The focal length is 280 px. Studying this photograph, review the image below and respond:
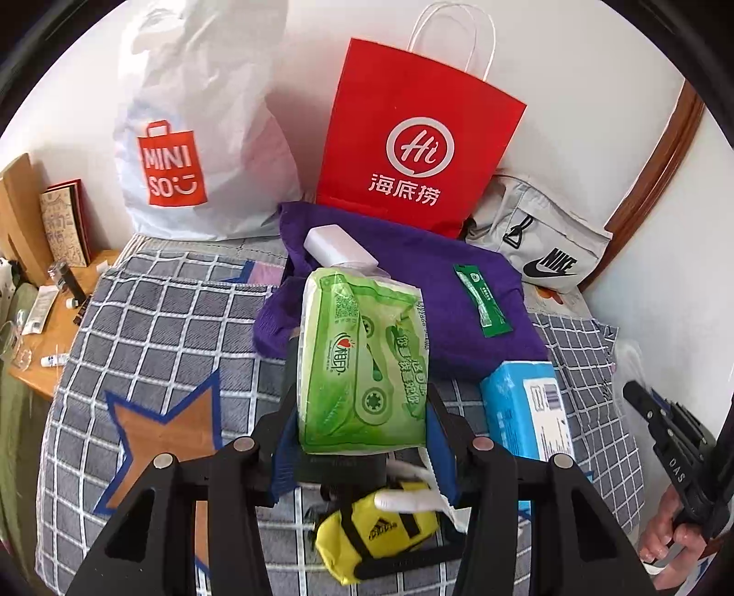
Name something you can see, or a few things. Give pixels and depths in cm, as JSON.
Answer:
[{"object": "checked bed cover", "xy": [152, 330], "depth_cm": 24.0}, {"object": "purple towel", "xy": [458, 293], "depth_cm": 38.4}, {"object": "green tissue pack", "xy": [362, 361], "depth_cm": 10.2}]

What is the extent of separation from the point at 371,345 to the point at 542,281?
49.1 centimetres

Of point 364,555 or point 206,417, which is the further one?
point 206,417

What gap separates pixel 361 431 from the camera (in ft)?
0.303

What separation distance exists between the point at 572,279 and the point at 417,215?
36.1 cm

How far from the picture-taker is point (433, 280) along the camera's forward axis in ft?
1.261

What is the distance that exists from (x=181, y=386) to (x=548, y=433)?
14.39 inches

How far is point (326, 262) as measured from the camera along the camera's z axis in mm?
316

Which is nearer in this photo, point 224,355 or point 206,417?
point 206,417

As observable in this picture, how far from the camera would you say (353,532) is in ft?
0.566

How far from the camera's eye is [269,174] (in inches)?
10.89

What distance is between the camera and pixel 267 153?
0.831 feet

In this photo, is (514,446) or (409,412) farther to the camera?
(514,446)

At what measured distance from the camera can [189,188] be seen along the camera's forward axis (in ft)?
0.762

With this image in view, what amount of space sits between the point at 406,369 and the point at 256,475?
6.7 centimetres

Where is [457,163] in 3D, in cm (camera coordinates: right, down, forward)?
(12.3, -20.0, 31.0)

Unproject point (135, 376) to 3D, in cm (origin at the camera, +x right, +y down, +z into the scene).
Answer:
(-22.3, 5.7, 20.6)

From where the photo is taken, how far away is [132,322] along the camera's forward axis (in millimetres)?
235
